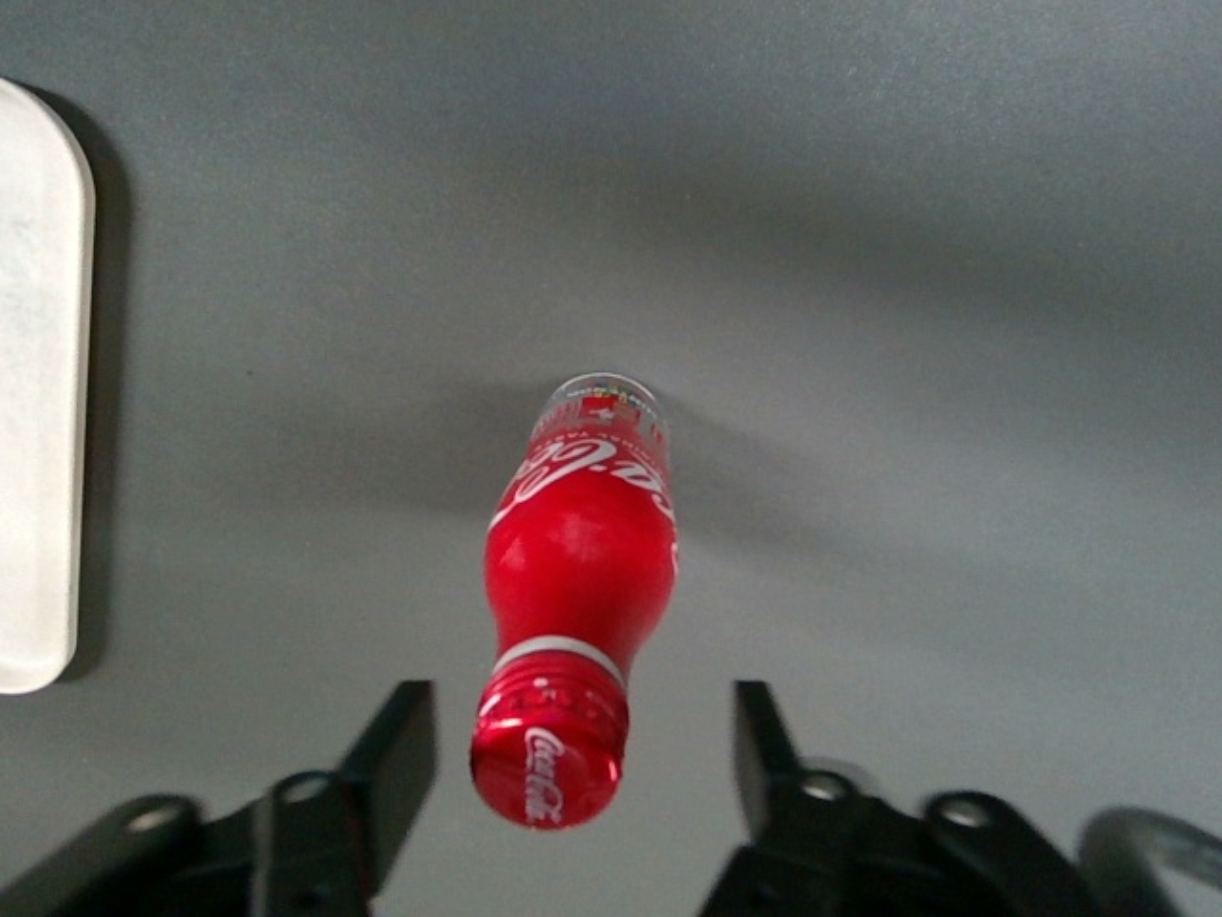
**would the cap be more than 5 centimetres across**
No.

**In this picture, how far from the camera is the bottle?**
Approximately 16.1 centimetres.

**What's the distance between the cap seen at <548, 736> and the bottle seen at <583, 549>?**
Approximately 4.8 centimetres.

